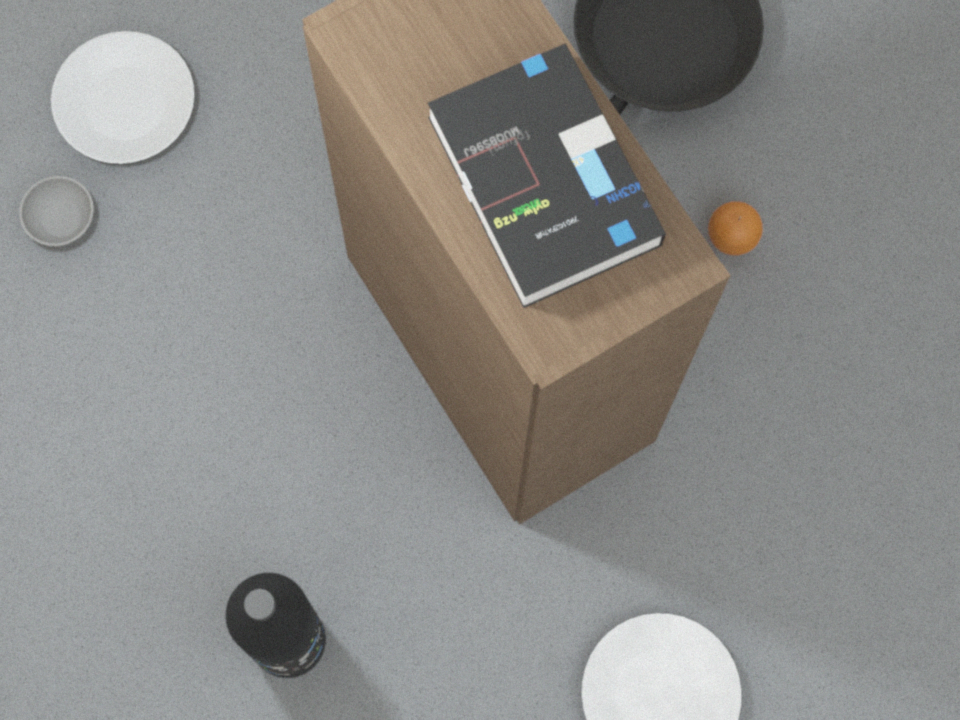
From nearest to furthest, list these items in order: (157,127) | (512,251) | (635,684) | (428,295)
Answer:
(512,251)
(428,295)
(635,684)
(157,127)

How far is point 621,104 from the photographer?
89.00 inches

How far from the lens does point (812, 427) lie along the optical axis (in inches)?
86.54

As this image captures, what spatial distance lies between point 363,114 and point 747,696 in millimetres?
891

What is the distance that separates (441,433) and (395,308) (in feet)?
0.598

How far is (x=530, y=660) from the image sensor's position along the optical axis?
212.1cm

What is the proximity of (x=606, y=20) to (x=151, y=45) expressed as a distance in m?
0.580

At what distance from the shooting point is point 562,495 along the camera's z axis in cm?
215.1

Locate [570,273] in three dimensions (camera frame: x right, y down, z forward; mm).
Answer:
(76, -73, 1536)

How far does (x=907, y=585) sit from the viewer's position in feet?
7.048

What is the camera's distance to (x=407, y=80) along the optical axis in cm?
161.7

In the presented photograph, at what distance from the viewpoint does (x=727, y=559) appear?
2155 millimetres

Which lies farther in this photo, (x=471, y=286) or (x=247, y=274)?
(x=247, y=274)

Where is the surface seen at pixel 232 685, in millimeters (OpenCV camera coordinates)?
(-287, 378, 2111)

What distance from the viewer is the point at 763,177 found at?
7.491ft

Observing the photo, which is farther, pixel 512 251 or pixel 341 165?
pixel 341 165

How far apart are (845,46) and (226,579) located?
103.0cm

